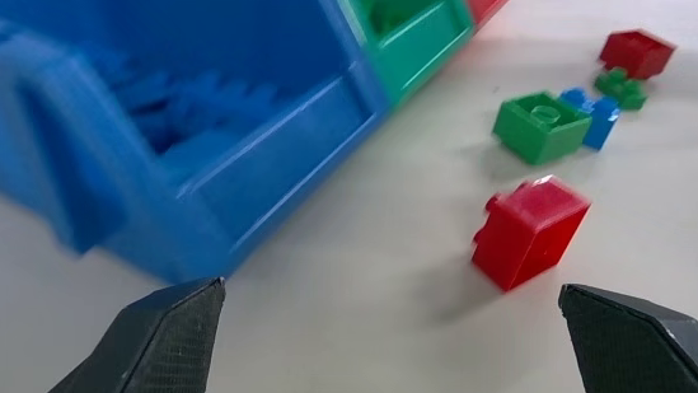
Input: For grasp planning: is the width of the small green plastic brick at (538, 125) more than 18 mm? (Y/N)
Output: Y
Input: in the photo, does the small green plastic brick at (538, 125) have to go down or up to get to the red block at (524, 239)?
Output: down
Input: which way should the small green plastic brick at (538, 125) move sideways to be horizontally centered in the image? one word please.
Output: left
